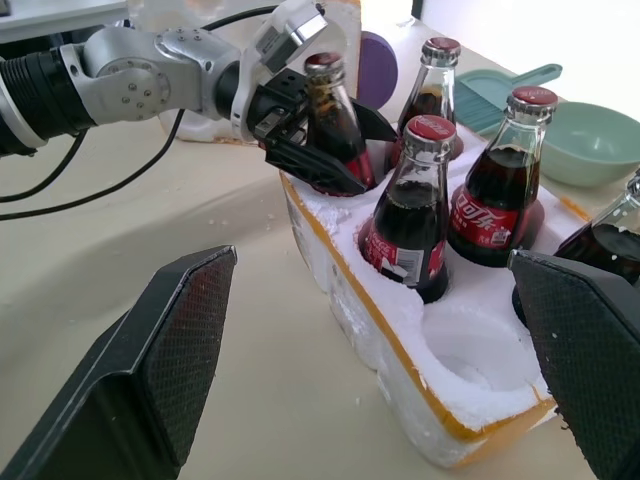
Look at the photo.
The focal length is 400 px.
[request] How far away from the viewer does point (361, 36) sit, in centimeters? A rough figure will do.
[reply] In camera coordinates, point (361, 36) has a depth of 44 cm.
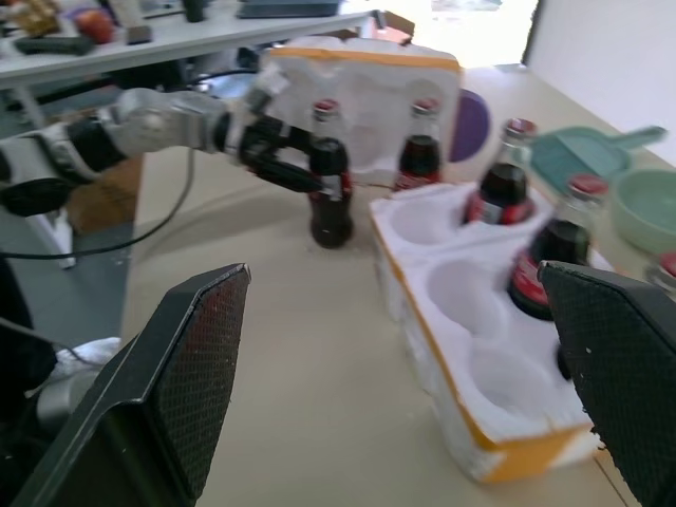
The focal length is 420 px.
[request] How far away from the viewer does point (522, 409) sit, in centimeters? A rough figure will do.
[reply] In camera coordinates, point (522, 409) has a depth of 27 cm.
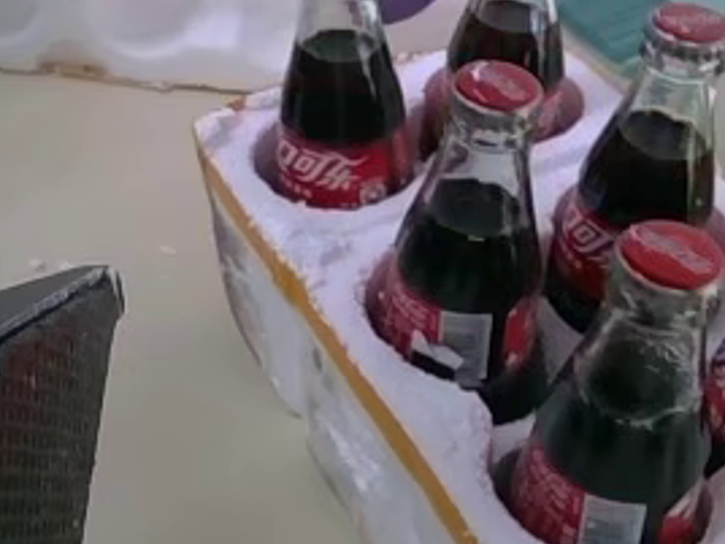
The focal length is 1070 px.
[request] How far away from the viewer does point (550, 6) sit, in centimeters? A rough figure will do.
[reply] In camera coordinates, point (550, 6) has a depth of 42 cm.
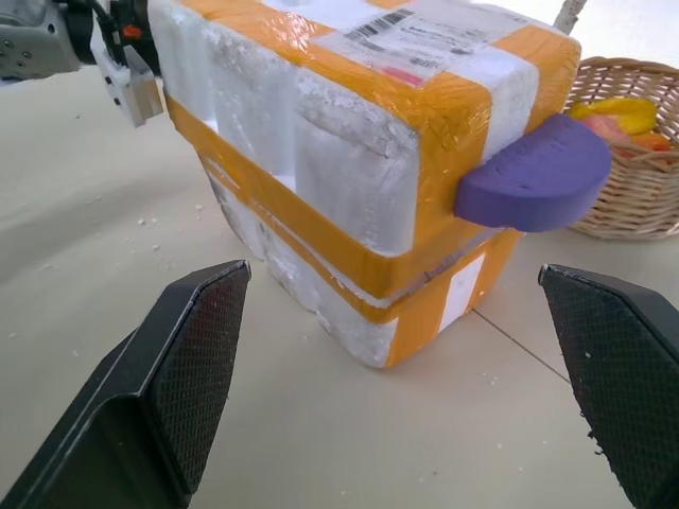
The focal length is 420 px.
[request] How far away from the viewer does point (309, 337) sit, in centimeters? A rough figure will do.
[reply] In camera coordinates, point (309, 337) has a depth of 35 cm.
